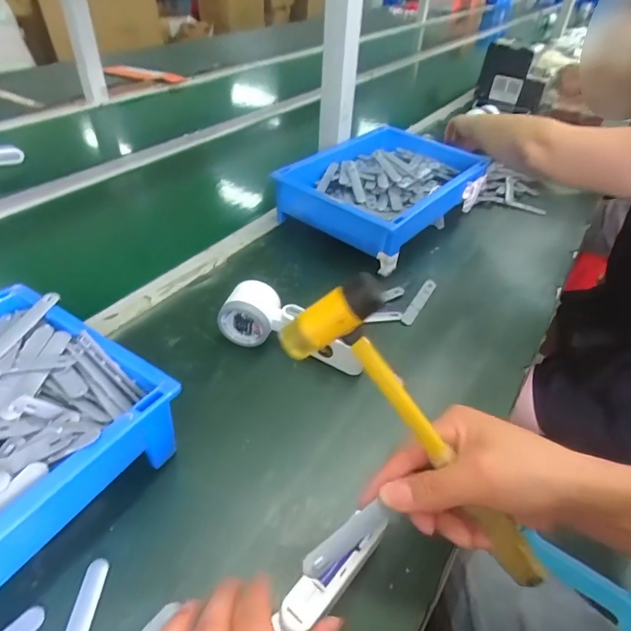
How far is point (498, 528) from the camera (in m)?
0.276
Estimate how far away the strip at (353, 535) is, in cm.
28.2
